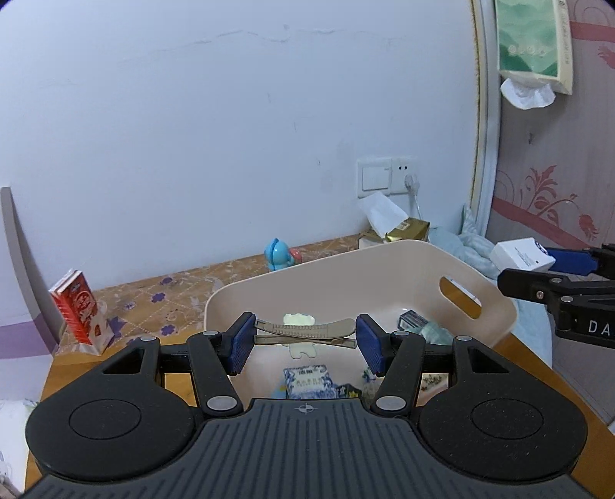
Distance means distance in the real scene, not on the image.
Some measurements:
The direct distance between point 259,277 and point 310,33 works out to 47.3 centimeters.
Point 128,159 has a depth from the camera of 44.4 centimeters.
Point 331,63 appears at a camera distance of 48.1 centimeters.
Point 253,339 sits 13.2 centimeters from the camera.
